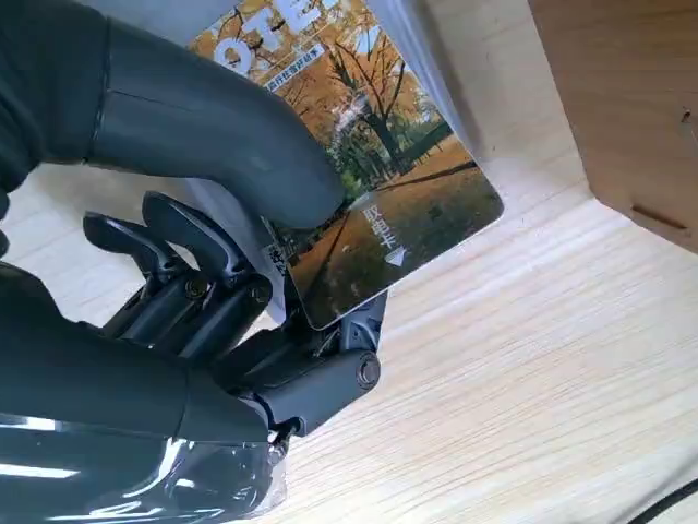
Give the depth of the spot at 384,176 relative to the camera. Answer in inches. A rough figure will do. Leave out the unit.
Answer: 5
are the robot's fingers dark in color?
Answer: yes, they're black or dark grey.
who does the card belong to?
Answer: i can't tell who owns it from this photo.
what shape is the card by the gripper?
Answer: it's a rectangle with rounded corners.
